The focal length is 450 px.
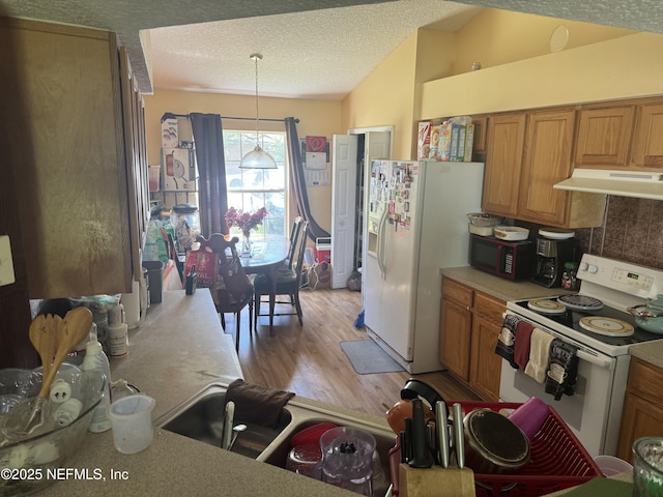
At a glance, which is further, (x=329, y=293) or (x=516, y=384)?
(x=329, y=293)

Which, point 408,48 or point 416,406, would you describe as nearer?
point 416,406

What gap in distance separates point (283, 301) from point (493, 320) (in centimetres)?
271

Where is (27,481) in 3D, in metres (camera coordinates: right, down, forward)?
(-0.58, 0.44, 0.85)

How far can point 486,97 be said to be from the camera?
10.8 feet

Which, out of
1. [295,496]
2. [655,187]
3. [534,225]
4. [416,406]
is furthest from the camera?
[534,225]

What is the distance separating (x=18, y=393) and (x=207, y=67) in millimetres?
4210

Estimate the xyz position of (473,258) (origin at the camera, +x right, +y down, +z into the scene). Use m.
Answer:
(1.10, 0.08, 3.45)

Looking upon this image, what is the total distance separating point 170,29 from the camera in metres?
3.69

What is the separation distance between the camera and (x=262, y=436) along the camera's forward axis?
4.54 feet

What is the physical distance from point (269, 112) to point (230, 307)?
2.93 m

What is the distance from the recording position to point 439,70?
4.05 metres

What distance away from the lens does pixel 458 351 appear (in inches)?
132

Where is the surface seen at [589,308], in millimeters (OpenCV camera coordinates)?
(1460, 337, 2516)

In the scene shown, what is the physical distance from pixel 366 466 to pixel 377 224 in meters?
3.05

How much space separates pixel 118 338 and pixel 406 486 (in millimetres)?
1483

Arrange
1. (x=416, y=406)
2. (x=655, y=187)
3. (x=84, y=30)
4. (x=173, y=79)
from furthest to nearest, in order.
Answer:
(x=173, y=79)
(x=655, y=187)
(x=84, y=30)
(x=416, y=406)

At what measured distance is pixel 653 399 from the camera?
1.97 metres

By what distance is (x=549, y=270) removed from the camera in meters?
2.95

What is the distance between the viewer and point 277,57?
4379mm

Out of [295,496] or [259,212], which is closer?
[295,496]

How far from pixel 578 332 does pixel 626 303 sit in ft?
1.89

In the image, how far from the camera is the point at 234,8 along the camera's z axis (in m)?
1.07
